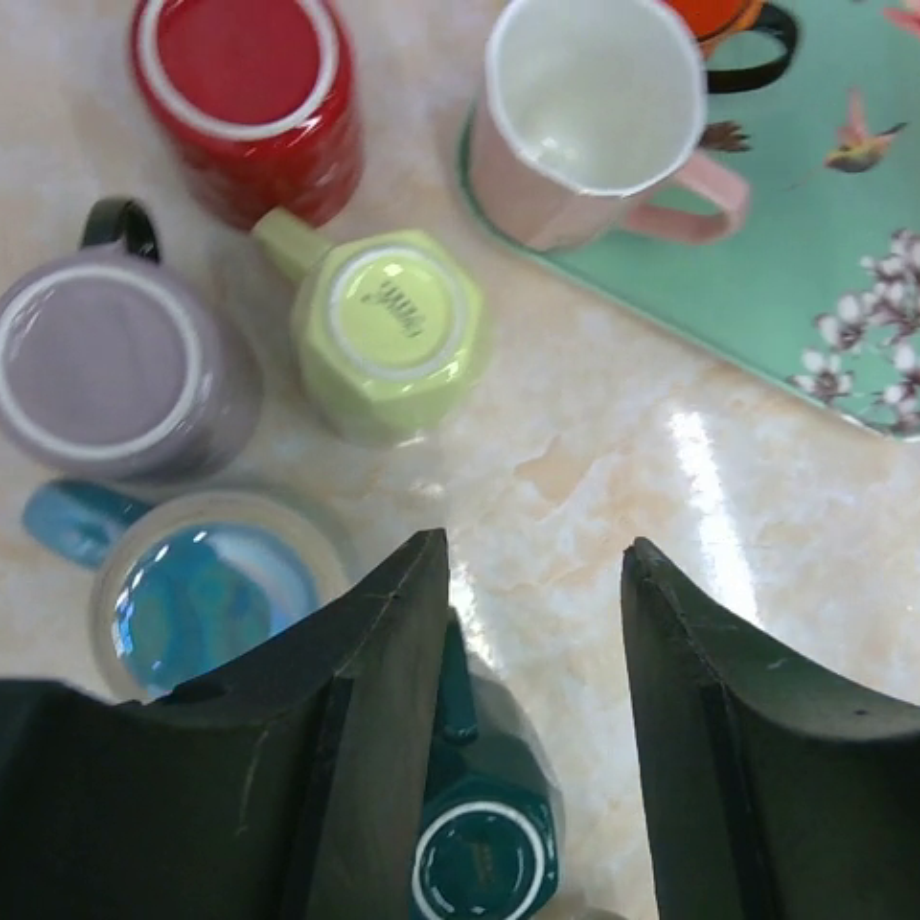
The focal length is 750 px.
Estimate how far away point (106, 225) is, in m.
0.287
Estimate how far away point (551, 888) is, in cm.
26.7
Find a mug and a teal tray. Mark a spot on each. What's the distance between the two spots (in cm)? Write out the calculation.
Mug: pixel (114, 374), depth ≈ 26.6 cm
Teal tray: pixel (857, 292), depth ≈ 41.3 cm
Difference across the image ≈ 33.7 cm
Depth difference = 41.3 − 26.6 = 14.7 cm
Total distance = √(difference across the image² + depth difference²) = √(33.7² + 14.7²) = 36.8 cm
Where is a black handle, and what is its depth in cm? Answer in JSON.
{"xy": [117, 219], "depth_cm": 29.2}
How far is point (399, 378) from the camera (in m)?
0.259
